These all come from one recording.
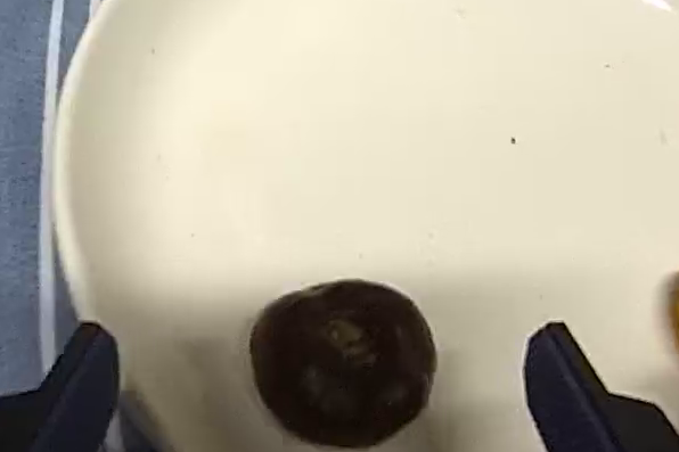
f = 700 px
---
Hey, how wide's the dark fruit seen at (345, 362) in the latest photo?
1.6 inches
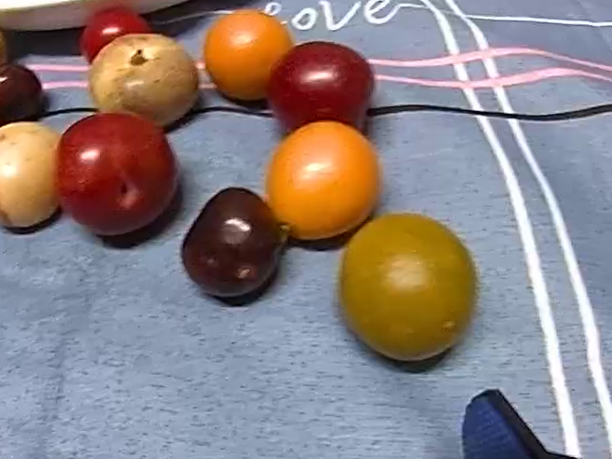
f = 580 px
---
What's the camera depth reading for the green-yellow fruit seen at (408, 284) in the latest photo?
5.4 inches
